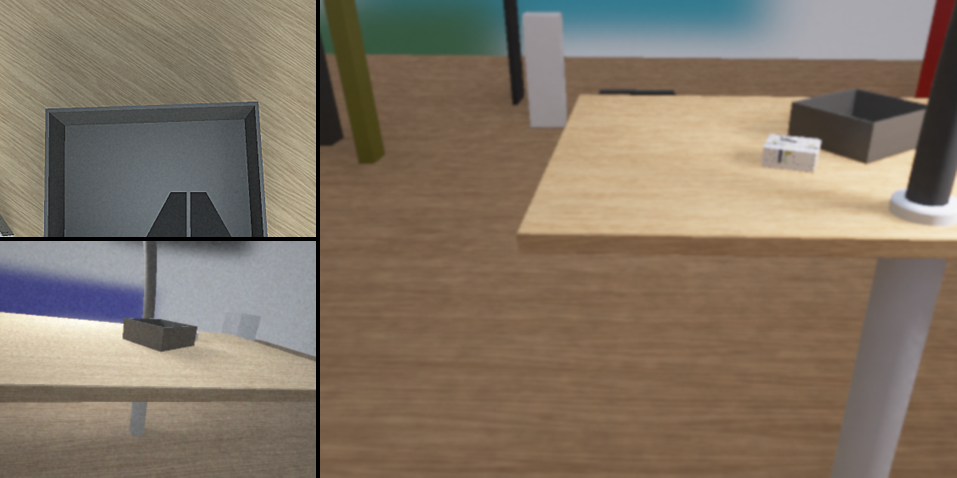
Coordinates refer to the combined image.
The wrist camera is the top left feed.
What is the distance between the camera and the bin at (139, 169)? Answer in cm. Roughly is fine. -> 51 cm
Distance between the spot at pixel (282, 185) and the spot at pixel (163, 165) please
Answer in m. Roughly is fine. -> 0.12 m
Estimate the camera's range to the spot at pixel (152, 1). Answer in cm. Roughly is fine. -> 55 cm
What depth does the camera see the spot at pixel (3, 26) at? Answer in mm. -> 547 mm
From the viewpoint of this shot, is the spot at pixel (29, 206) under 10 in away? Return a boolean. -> false
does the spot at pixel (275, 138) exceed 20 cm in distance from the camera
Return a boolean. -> true
